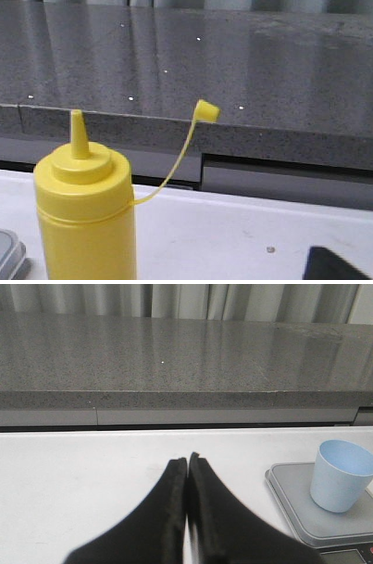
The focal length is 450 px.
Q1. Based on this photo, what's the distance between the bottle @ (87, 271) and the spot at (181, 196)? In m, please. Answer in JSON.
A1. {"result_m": 0.284}

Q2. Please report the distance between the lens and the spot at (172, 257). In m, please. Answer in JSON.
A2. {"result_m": 0.450}

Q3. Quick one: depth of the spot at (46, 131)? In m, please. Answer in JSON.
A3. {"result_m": 0.547}

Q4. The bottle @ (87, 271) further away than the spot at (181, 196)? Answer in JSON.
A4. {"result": false}

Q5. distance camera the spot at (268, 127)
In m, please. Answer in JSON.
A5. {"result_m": 0.502}

